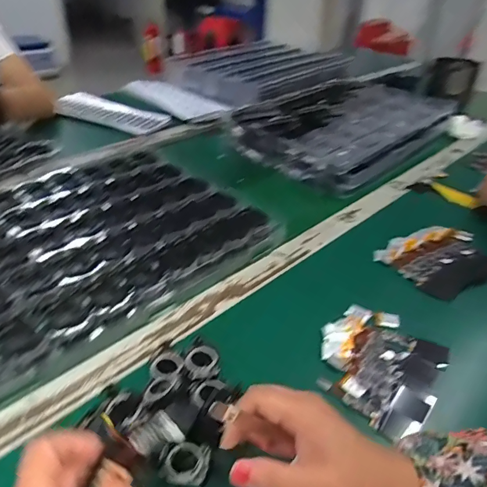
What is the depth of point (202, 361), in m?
0.43
